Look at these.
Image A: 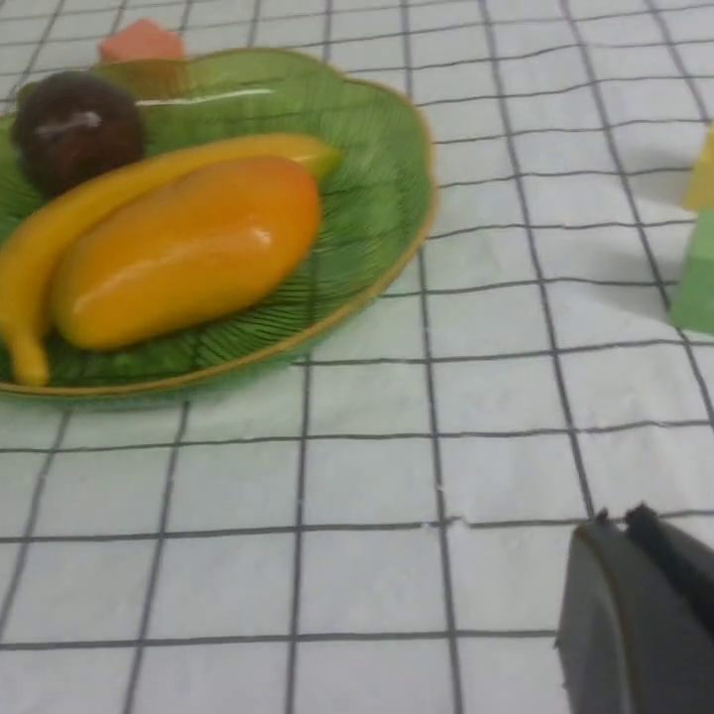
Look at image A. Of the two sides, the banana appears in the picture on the left.
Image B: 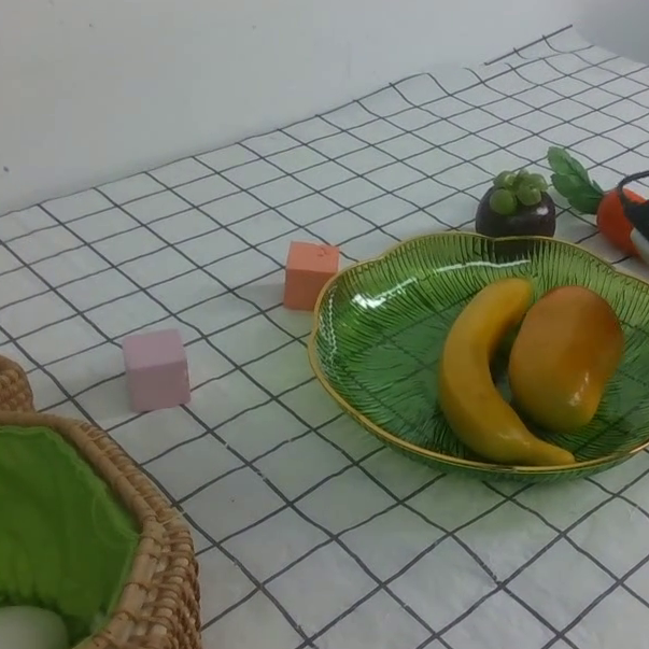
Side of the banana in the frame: right.
